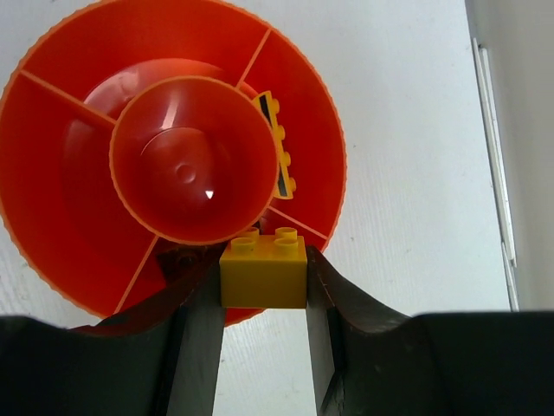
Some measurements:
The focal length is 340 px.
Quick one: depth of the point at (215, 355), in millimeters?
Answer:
It's roughly 114 millimeters from the lens.
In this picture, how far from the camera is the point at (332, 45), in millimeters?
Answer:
Somewhere near 271 millimeters.
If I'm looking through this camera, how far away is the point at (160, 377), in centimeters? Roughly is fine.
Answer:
Estimated at 6 centimeters.
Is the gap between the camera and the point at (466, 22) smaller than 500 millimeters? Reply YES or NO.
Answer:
YES
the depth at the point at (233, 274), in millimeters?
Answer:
Roughly 122 millimeters from the viewpoint.
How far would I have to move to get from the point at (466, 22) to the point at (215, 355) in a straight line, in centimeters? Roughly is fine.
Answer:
The distance is about 36 centimeters.
